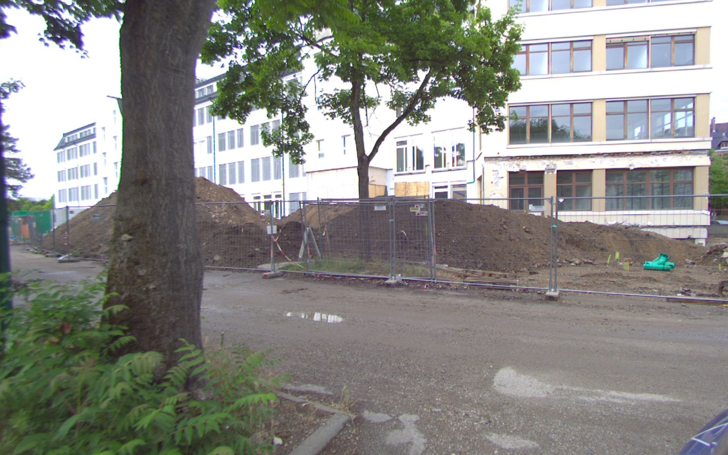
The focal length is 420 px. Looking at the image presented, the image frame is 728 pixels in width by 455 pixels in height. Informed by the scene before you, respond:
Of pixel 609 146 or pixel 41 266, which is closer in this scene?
pixel 41 266

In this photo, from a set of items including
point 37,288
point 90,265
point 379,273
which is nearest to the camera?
point 37,288

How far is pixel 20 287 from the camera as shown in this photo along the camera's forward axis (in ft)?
8.14

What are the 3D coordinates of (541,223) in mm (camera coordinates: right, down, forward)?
(7064, -146, 16575)

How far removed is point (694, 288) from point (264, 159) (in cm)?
4431

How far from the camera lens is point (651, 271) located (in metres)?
12.2

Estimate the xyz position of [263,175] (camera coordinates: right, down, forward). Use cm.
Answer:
(-1159, -576, 4870)

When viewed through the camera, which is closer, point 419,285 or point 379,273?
point 419,285

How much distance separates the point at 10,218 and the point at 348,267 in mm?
8720

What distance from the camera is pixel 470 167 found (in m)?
33.3

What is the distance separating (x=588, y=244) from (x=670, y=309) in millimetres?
9893

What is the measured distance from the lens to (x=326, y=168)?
38.0 meters

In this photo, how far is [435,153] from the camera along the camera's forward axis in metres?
42.9

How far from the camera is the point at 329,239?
42.7 feet

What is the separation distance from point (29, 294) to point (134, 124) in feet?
3.79

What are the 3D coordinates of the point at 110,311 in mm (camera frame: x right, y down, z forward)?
(-4201, 1336, 6968)

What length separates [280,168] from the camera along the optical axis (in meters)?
46.5

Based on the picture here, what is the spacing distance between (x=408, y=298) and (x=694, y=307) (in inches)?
200

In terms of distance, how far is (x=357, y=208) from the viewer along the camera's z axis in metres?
10.1

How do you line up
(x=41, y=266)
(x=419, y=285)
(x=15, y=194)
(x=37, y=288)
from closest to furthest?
(x=37, y=288)
(x=41, y=266)
(x=15, y=194)
(x=419, y=285)

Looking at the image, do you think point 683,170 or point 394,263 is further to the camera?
point 683,170

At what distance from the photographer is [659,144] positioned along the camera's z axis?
25235mm

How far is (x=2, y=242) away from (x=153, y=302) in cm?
539
